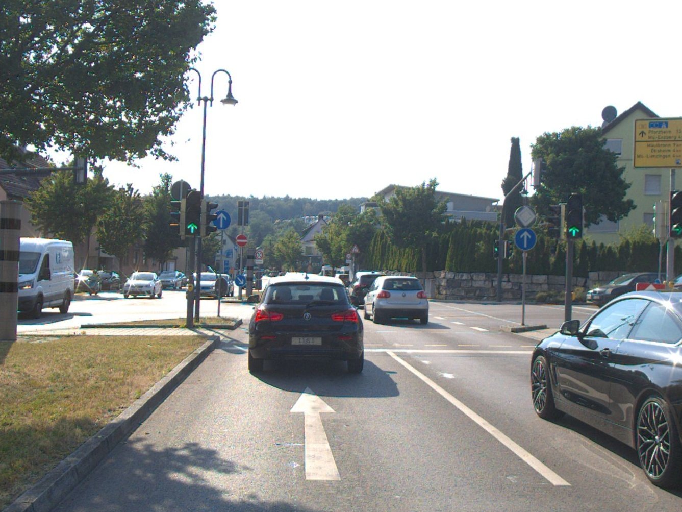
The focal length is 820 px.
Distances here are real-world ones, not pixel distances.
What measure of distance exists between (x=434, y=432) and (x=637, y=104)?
60848 millimetres

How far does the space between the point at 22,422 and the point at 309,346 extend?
5.01 meters

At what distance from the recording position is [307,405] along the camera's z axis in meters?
9.57

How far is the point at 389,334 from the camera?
21144mm

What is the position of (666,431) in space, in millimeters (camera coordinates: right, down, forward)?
(2384, 1226, 6157)

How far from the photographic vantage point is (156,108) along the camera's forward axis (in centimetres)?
1030

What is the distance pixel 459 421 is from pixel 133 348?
803 cm

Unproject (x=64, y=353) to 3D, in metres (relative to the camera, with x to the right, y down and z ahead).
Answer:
(-4.72, 1.59, 13.82)

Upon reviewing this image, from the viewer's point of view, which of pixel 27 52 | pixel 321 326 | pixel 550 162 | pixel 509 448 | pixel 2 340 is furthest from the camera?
pixel 550 162

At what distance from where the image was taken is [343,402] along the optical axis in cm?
973

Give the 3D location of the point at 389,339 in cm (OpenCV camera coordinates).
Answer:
(114, 187, 1950)

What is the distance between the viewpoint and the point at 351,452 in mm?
6971

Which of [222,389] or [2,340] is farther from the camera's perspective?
[2,340]

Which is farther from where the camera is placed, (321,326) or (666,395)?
(321,326)

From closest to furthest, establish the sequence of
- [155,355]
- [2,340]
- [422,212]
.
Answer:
[155,355] → [2,340] → [422,212]

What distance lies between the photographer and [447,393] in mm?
10570

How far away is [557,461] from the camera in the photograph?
677 centimetres

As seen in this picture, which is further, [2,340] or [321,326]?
[2,340]

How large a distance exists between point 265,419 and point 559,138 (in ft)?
140

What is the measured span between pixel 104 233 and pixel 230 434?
63.7 metres

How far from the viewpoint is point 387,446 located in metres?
7.35

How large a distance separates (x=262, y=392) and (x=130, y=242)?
207 feet

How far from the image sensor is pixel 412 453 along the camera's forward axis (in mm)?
7056
